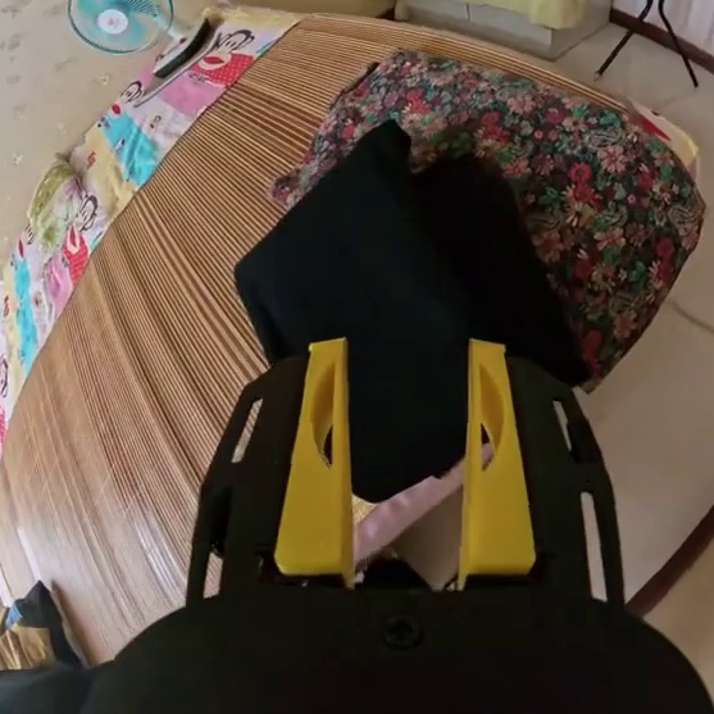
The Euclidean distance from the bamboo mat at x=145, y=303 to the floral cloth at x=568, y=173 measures 65 cm.
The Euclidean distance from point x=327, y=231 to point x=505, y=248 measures 15 cm.
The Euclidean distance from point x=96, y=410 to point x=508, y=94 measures 81 cm.
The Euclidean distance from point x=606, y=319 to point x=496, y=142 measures 21 cm.
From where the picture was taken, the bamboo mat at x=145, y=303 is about 57 cm away.
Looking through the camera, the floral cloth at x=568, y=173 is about 28 cm away.
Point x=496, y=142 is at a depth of 31 cm.
